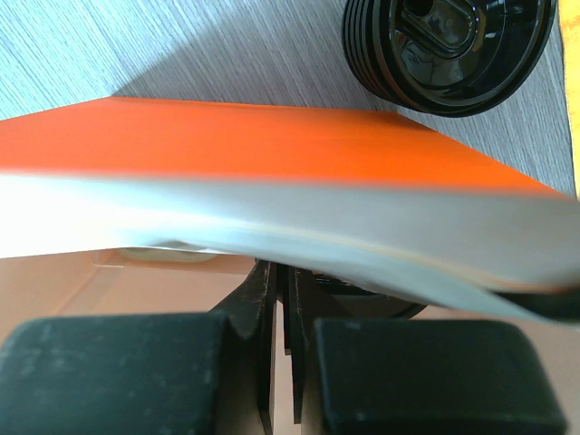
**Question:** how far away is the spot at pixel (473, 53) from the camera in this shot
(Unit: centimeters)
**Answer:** 18.7 cm

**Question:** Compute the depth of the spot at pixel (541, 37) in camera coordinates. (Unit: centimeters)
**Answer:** 17.2 cm

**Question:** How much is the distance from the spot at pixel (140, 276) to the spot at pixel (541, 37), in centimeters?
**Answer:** 27.6 cm

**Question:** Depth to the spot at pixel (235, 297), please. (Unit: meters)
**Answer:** 0.093 m

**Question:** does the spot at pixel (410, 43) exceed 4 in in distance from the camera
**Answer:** yes

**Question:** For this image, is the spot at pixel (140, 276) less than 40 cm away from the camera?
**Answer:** yes

